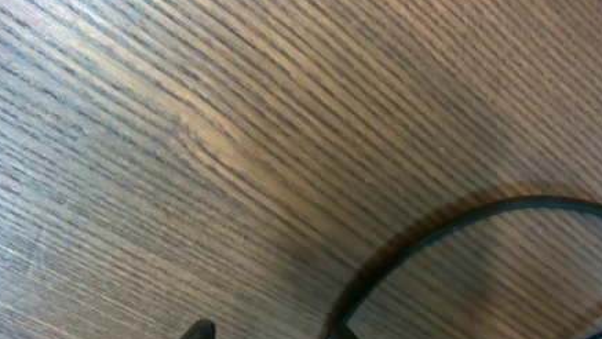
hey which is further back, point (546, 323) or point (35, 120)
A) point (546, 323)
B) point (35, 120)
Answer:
A
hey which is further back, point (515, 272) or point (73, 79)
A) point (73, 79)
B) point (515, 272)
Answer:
B
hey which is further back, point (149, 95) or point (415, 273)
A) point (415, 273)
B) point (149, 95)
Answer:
A
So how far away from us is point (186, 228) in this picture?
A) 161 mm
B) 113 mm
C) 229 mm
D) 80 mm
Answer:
B
